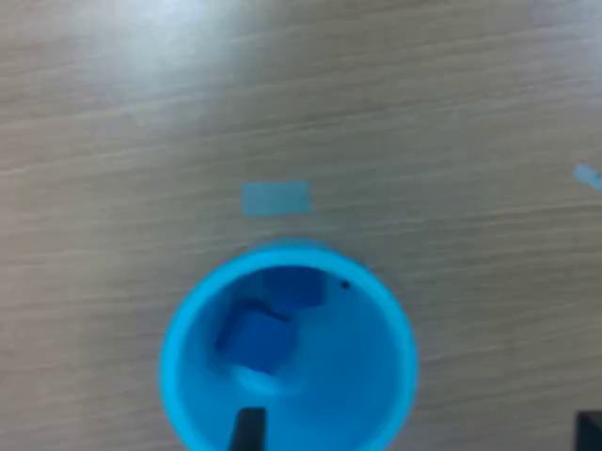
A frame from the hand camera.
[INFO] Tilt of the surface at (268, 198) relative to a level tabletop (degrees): 0°
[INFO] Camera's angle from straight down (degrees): 10°
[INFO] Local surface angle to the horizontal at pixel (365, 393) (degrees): 87°
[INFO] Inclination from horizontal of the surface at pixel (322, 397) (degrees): 82°
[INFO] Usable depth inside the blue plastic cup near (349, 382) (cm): 7.0 centimeters
